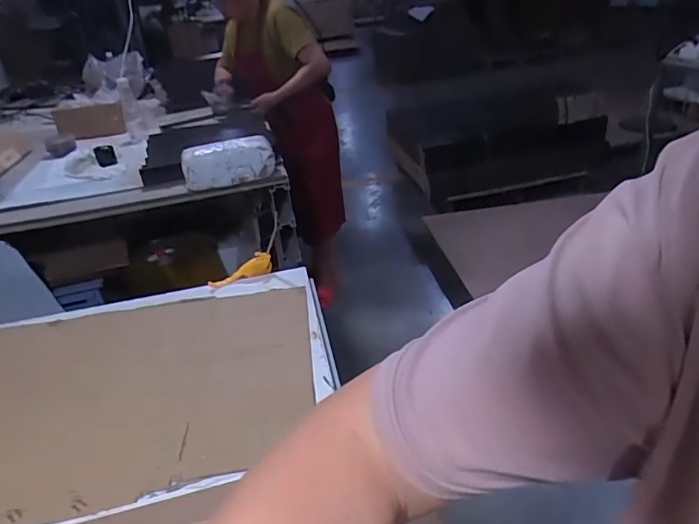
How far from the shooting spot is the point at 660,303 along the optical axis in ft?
0.60

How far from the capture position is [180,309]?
946 millimetres

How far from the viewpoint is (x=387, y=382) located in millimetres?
248

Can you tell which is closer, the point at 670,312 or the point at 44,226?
the point at 670,312

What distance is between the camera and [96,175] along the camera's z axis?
5.414 ft

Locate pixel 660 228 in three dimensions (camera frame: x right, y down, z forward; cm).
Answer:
(11.8, -1.3, 19.1)

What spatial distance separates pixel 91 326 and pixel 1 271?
29.88 inches

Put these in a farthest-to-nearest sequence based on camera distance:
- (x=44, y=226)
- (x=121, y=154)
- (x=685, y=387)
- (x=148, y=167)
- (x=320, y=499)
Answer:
(x=121, y=154) > (x=148, y=167) > (x=44, y=226) > (x=320, y=499) > (x=685, y=387)

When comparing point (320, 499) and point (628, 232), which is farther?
point (320, 499)

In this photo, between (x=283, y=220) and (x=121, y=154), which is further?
(x=121, y=154)

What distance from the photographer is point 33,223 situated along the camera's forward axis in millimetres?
1460

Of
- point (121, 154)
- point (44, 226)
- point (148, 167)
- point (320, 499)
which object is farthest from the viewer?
point (121, 154)

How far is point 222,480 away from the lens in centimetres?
58.5

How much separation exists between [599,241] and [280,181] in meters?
1.43

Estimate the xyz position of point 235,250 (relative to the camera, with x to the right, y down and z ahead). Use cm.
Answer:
(-46.1, -4.7, 203.3)

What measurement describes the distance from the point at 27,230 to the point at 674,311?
1.66m

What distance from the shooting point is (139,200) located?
4.913ft

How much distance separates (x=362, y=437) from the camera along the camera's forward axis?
23.8 cm

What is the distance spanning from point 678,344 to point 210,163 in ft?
4.58

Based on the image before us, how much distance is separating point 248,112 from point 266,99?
111 mm

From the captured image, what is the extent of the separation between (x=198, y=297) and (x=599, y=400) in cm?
87.1

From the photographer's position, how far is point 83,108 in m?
2.09

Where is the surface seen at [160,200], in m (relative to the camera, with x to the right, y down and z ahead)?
(-0.561, -0.184, 1.492)
